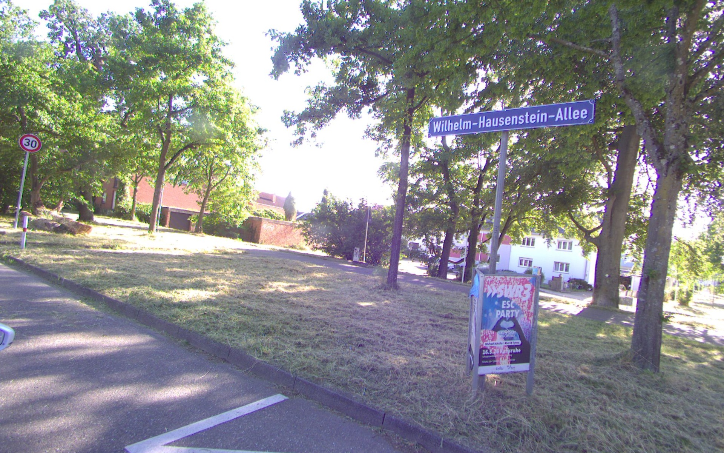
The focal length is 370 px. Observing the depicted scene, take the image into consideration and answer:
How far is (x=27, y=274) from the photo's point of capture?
23.7ft

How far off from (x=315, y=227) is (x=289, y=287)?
13544mm

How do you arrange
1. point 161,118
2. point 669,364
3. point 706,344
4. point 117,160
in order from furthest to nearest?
point 117,160, point 161,118, point 706,344, point 669,364

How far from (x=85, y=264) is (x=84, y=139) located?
14.2m

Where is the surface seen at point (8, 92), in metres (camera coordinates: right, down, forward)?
(-14.71, -5.73, 15.42)

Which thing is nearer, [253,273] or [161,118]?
[253,273]

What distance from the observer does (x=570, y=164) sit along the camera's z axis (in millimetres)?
7212

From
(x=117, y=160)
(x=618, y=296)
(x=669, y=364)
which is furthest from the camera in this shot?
(x=117, y=160)

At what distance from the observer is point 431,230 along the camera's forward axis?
21.6m

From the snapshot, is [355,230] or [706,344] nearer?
[706,344]

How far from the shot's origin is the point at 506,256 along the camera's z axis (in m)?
51.2

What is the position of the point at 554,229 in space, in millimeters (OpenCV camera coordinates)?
(10881, -395, 21258)

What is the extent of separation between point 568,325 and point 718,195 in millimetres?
11660

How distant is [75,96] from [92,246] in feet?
36.5

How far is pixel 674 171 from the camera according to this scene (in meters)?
4.65

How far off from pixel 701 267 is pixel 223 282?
20.6 meters

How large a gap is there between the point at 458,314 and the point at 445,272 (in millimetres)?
14966

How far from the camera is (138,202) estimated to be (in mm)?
41479

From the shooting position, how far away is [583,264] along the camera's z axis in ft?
146

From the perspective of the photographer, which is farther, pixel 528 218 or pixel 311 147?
pixel 528 218

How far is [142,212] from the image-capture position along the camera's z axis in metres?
36.8

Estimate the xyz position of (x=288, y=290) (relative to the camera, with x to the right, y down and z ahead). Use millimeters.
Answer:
(-1648, 1141, 8180)

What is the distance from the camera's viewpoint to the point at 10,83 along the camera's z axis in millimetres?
16491
